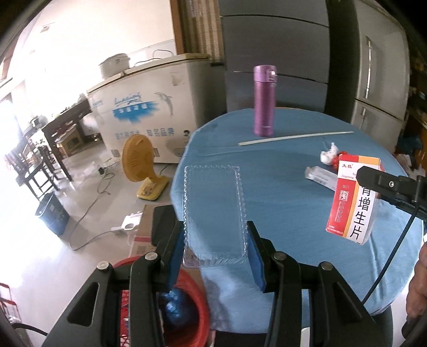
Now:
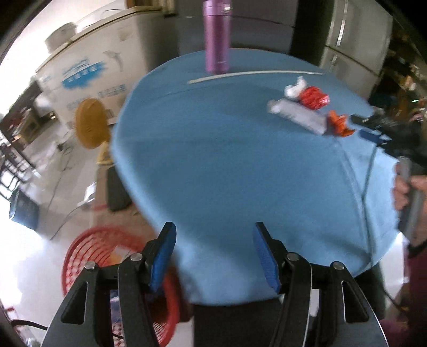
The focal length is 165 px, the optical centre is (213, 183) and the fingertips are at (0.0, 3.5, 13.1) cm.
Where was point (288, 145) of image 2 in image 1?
[318, 208]
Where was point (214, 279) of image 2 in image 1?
[245, 312]
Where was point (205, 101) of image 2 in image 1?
[252, 164]
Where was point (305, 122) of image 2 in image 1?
[334, 188]
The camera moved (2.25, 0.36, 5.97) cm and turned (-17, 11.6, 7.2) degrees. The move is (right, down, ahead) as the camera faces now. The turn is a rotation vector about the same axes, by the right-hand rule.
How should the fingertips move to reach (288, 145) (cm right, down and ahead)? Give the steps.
In image 1: (318, 208)
Lens distortion: too large to triangulate
Estimated depth ≈ 24.4 cm
Right of the camera ≈ 12.3 cm
Down from the camera ≈ -6.3 cm
From the fingertips = (right, down, depth) - fingertips = (12.3, -6.3, 24.4) - (0.0, 3.5, 13.1) = (12.3, -9.8, 11.3) cm
Between the fingers? no
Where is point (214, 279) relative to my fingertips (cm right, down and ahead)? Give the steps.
In image 1: (245, 312)
Lens distortion: too large to triangulate
Estimated depth ≈ 17.0 cm
Right of the camera ≈ 0.2 cm
Down from the camera ≈ 11.3 cm
From the fingertips = (right, down, depth) - fingertips = (0.2, 11.3, 17.0) - (0.0, 3.5, 13.1) = (0.2, 7.8, 3.9) cm
Between the fingers? no
